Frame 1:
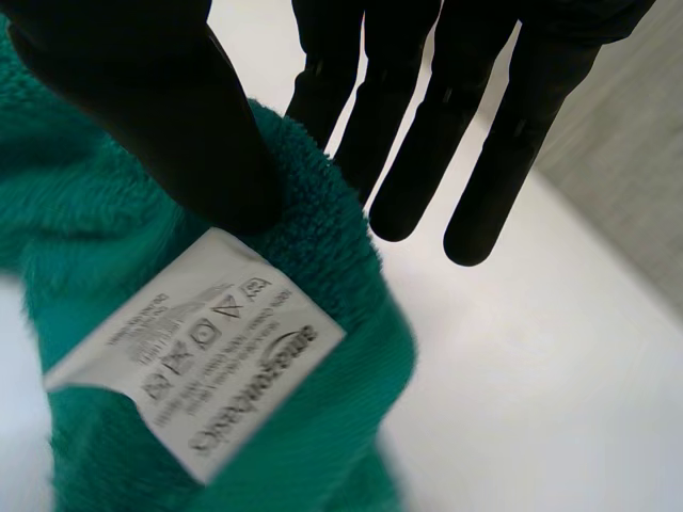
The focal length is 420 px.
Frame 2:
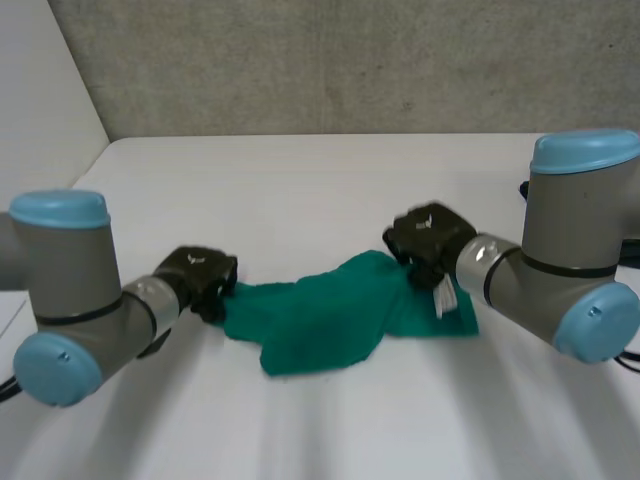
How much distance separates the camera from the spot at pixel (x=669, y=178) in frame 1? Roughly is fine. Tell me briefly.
It's 496 millimetres away.

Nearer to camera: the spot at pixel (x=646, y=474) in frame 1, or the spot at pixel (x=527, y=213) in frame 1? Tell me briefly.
The spot at pixel (x=646, y=474) in frame 1 is closer.

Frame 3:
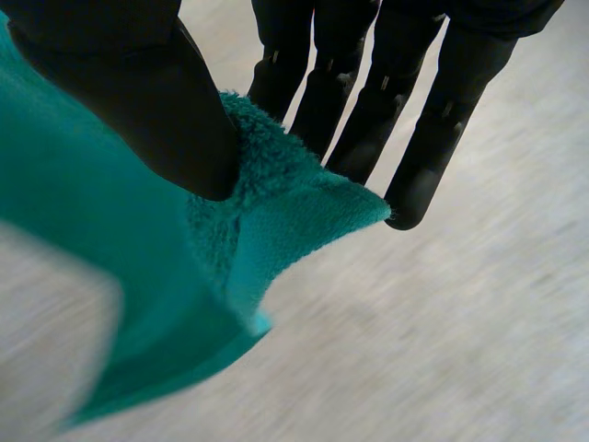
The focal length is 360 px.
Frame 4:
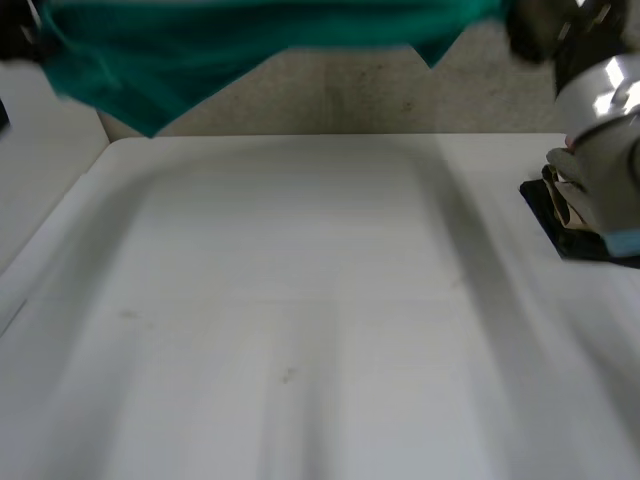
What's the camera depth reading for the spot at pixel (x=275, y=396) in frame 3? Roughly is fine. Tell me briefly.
Approximately 495 millimetres.

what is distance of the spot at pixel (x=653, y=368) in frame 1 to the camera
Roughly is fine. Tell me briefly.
Roughly 404 millimetres.

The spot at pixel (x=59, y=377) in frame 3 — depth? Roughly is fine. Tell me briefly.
502 millimetres from the camera.

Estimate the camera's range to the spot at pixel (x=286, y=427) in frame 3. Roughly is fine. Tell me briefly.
486 millimetres from the camera.

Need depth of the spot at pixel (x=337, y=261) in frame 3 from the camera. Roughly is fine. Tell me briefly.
546 millimetres.

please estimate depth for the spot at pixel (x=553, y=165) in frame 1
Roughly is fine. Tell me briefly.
Close to 589 millimetres.

